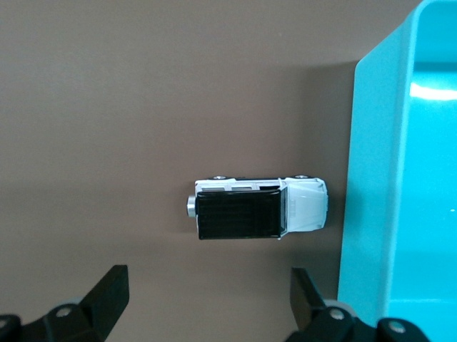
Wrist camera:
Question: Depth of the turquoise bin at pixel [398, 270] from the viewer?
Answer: Maybe 29.0 cm.

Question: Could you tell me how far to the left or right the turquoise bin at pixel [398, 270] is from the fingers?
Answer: 19.0 cm to the right or so.

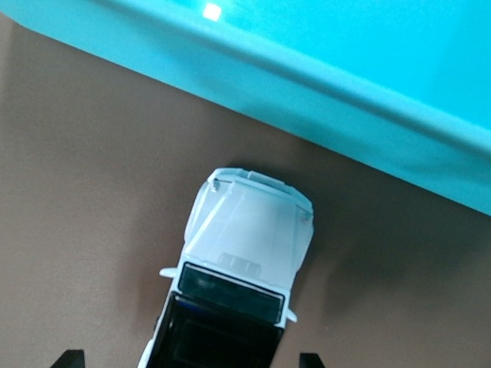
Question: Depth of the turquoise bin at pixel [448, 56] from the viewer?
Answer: Maybe 16.4 cm.

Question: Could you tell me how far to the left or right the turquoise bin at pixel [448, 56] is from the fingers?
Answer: 11.5 cm to the right or so.

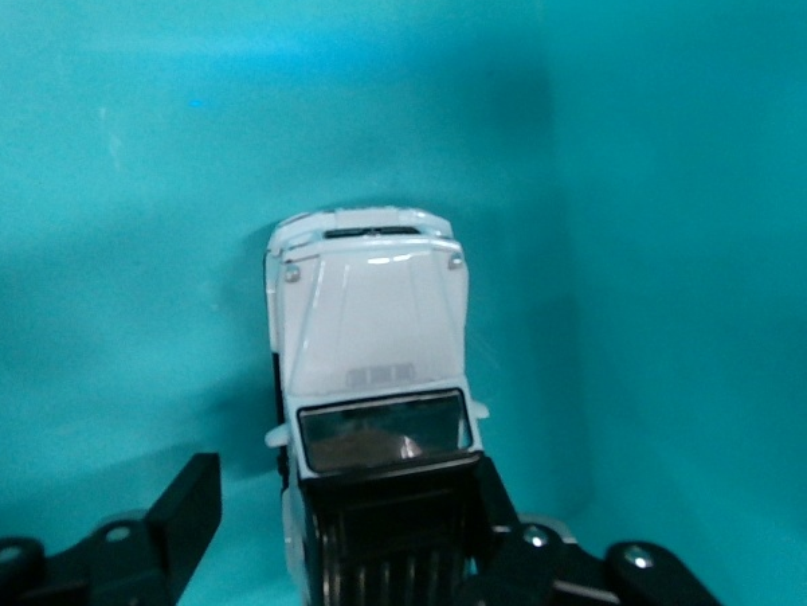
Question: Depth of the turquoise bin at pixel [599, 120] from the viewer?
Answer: Maybe 13.9 cm.

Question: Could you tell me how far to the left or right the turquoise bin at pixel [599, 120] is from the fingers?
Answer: 7.0 cm to the right or so.

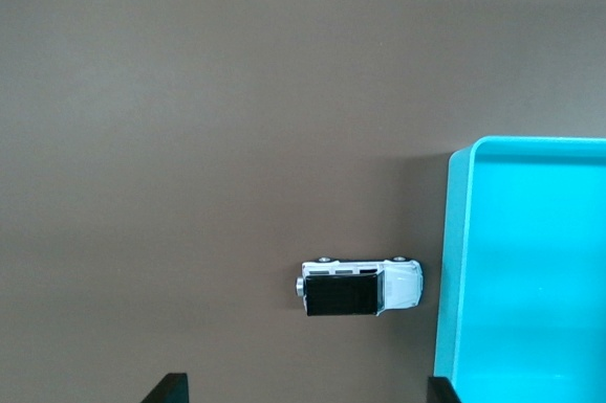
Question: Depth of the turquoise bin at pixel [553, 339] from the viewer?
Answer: Maybe 45.8 cm.

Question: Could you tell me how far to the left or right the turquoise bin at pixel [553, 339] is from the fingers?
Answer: 25.8 cm to the right or so.

